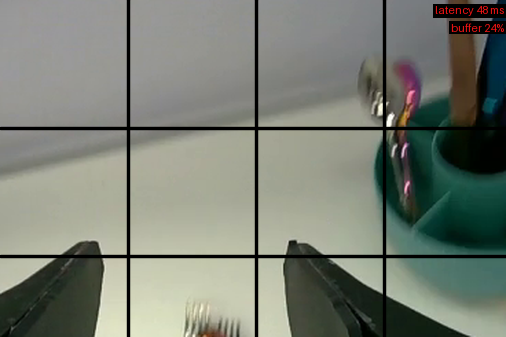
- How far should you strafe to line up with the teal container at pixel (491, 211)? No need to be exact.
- right 21 cm
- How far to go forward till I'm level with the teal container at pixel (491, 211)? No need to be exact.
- 15 cm
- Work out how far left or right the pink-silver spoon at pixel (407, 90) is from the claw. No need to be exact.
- right 16 cm
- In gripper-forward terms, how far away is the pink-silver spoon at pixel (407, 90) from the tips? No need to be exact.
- 24 cm
